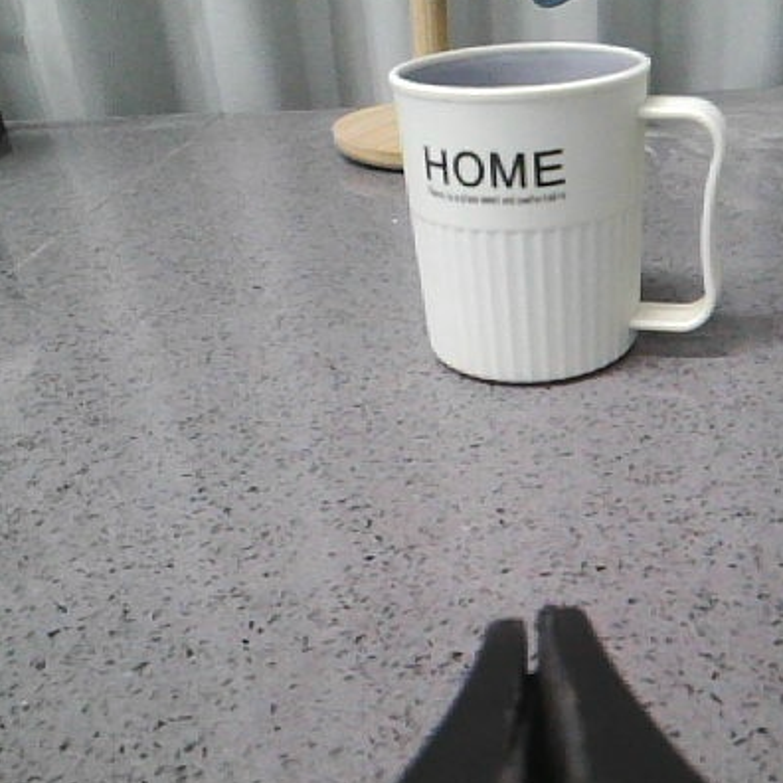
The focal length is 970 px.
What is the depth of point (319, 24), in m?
0.74
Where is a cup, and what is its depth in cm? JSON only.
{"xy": [534, 208], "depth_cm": 29.8}
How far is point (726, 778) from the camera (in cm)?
18.8
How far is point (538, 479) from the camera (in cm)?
28.1
